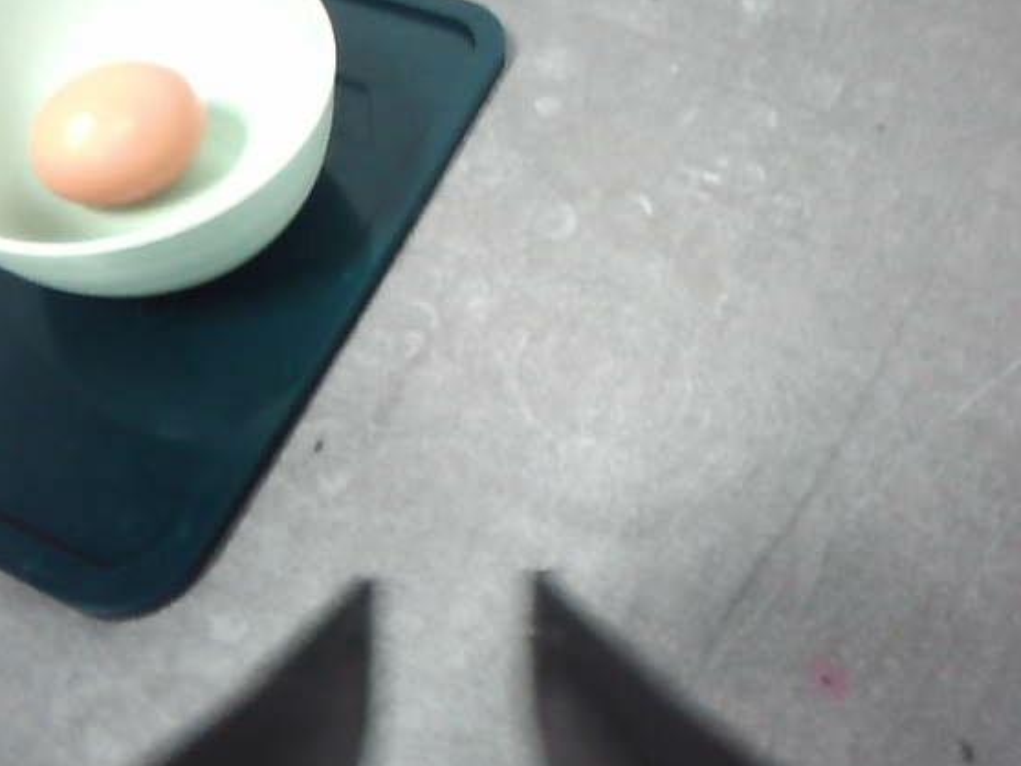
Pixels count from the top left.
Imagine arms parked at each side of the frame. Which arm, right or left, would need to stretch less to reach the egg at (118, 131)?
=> Left.
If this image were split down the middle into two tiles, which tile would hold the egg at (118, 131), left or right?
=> Left.
